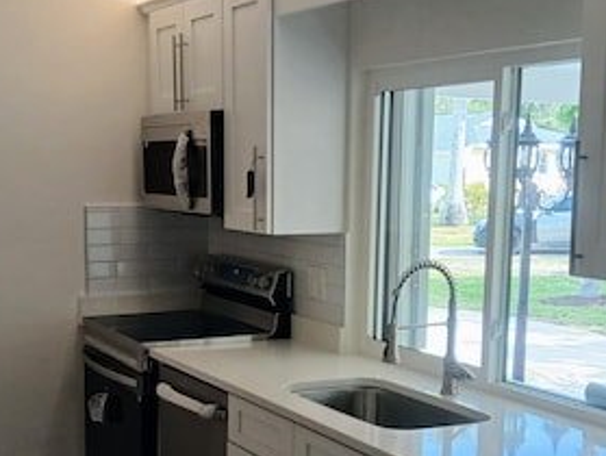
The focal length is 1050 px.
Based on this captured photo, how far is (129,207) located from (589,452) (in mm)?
2696

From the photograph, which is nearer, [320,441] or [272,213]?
[320,441]

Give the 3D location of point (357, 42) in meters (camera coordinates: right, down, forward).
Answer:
(0.19, -0.66, 3.84)

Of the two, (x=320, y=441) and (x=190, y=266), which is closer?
(x=320, y=441)

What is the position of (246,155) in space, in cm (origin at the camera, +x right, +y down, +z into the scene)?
(-21, -27, 391)

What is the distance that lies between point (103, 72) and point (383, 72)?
1.43 meters

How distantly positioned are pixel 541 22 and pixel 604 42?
75 centimetres

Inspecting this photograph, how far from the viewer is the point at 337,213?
3891mm

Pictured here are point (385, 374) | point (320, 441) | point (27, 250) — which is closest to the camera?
point (320, 441)

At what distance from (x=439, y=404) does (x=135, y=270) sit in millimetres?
2028

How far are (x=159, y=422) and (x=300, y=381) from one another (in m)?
0.75

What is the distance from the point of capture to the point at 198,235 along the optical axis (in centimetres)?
488

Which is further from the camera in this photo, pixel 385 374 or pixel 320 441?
pixel 385 374

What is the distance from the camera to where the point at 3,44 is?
174 inches

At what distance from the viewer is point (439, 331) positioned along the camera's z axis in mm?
3600

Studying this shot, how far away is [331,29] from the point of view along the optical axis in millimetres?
3848

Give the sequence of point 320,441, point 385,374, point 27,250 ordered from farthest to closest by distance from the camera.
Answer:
point 27,250 > point 385,374 > point 320,441

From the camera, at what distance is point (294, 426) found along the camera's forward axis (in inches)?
117

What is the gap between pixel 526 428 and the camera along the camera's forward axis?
110 inches

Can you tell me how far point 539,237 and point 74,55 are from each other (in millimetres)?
2318

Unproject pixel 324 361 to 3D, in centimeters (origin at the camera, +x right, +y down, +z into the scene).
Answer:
(8, 48, 374)

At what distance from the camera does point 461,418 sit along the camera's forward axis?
302 centimetres

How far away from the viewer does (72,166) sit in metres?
4.58
